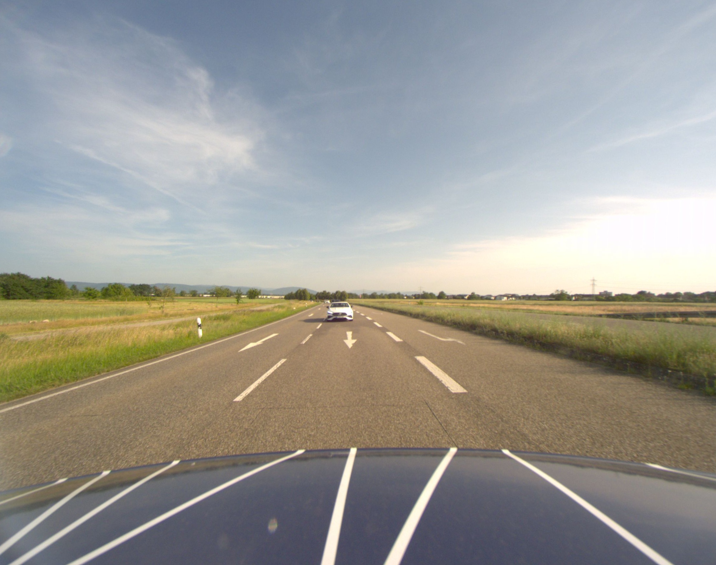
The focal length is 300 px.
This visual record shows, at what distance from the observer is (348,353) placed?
351 inches

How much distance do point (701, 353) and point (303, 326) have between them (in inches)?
645

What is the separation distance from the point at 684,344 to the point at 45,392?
12214mm

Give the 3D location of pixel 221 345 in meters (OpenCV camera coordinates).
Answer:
(-5.46, 2.53, 11.60)

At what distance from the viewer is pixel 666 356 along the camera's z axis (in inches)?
210

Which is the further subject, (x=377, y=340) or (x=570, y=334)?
(x=377, y=340)

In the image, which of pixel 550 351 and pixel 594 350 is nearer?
pixel 594 350

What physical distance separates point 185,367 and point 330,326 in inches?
429

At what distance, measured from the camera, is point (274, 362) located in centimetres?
797

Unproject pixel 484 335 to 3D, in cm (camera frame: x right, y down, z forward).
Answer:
(493, 211, 1156)

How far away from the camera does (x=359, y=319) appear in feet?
75.1

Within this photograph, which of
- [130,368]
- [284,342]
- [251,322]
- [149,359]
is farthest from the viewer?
[251,322]

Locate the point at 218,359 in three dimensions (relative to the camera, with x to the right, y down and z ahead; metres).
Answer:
(-4.26, 2.34, 8.80)

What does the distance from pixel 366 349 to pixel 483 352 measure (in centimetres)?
359

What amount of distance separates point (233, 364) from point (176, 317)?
104 feet

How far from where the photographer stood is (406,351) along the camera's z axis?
9058 millimetres

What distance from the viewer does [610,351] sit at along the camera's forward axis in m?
6.75

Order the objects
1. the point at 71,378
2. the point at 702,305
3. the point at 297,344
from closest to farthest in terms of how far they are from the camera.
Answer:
the point at 71,378 → the point at 297,344 → the point at 702,305

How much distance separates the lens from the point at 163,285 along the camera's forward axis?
35459mm

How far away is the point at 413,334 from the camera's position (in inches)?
520

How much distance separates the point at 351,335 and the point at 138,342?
937cm

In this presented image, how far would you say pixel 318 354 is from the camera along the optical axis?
29.7 feet

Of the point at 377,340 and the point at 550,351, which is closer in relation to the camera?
the point at 550,351
